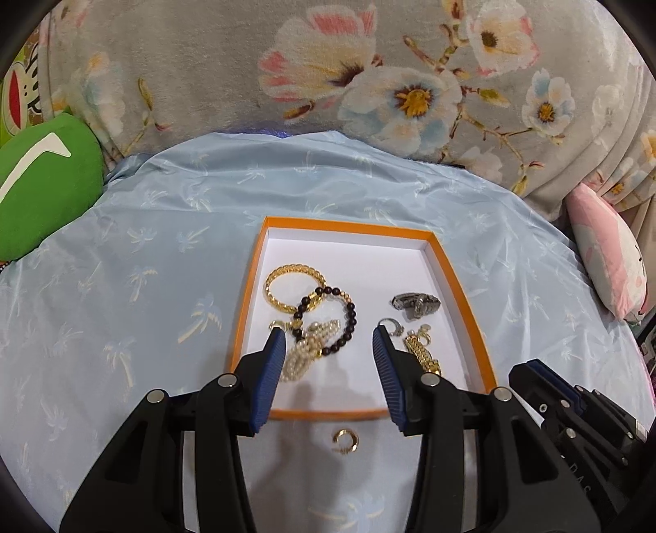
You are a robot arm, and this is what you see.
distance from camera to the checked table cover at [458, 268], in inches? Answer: not in this picture
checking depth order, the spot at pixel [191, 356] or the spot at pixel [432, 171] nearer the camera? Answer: the spot at pixel [191, 356]
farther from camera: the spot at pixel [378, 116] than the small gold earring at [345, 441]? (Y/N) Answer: Y
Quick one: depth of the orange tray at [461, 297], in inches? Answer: approximately 9.1 inches
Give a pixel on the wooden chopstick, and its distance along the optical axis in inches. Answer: not found
